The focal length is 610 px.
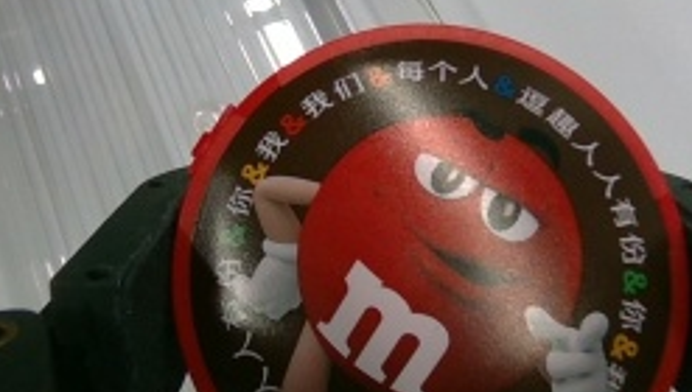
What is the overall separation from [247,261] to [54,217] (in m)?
0.203

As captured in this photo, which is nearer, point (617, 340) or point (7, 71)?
point (617, 340)

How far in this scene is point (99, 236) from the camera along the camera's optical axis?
0.228ft

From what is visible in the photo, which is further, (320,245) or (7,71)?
(7,71)

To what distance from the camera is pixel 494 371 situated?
66 millimetres

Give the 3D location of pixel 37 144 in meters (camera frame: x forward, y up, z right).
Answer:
(0.252, 0.021, -0.127)

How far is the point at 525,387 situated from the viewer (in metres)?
0.066

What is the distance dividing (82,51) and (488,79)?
0.241 meters

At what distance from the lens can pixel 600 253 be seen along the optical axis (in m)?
0.067

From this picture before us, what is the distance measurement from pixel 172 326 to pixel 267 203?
0.75 inches

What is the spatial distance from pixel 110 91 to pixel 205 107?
42mm

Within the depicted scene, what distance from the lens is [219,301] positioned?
0.069m

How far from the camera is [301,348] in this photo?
67 millimetres

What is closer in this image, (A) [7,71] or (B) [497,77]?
(B) [497,77]

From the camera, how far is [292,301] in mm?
68

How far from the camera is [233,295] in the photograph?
6.9 centimetres

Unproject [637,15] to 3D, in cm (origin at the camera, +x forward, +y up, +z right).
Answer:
(28.3, 8.6, 13.9)
